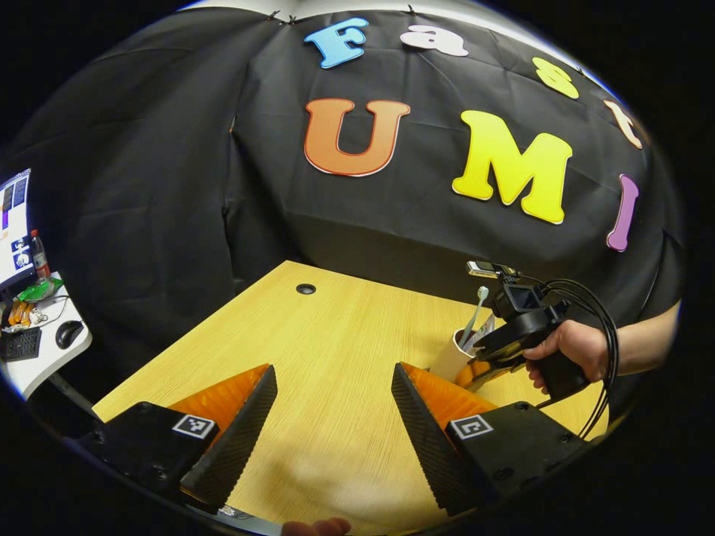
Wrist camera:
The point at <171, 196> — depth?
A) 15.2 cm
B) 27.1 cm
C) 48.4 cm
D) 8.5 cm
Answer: C) 48.4 cm
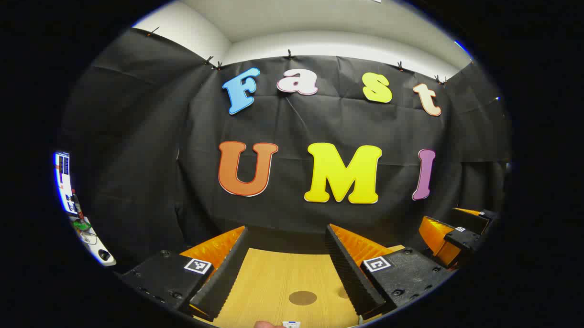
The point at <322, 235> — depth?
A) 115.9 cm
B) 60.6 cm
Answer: B) 60.6 cm
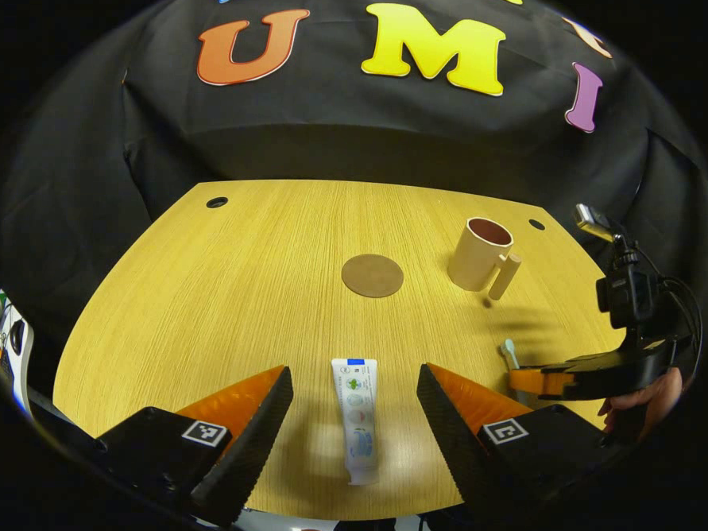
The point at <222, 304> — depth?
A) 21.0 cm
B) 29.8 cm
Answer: B) 29.8 cm
